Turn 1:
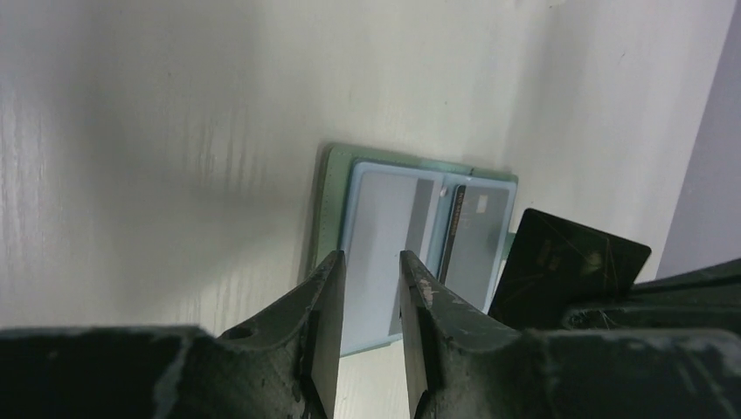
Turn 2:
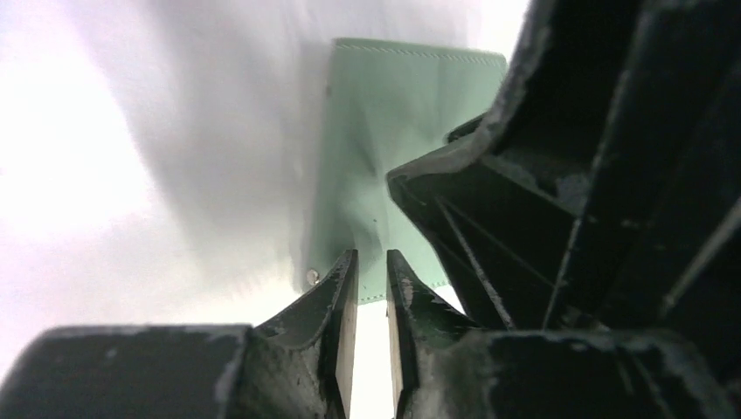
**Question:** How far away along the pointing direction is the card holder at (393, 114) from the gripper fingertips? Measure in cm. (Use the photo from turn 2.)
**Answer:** about 4.1 cm

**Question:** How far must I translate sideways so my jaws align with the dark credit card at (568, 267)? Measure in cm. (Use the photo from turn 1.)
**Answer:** right 9.5 cm

